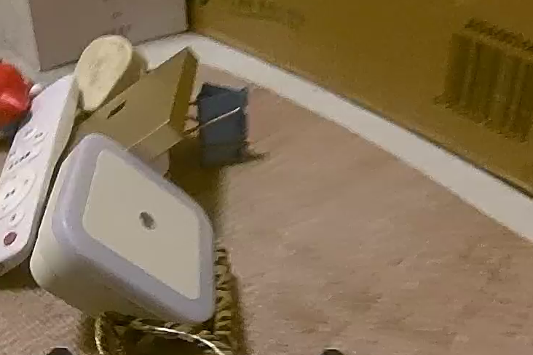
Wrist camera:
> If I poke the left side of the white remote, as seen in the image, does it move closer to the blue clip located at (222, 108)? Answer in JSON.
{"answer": "yes"}
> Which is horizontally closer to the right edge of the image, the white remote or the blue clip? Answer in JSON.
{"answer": "the blue clip"}
